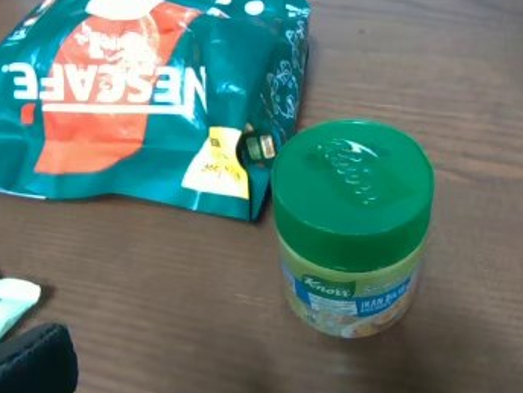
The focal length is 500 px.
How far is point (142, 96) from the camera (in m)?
0.291
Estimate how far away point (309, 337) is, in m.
0.239
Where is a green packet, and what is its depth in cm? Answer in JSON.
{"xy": [129, 99], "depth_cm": 29.1}
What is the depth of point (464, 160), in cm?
32.1
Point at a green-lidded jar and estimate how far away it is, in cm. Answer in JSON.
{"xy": [353, 168], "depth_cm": 20.0}
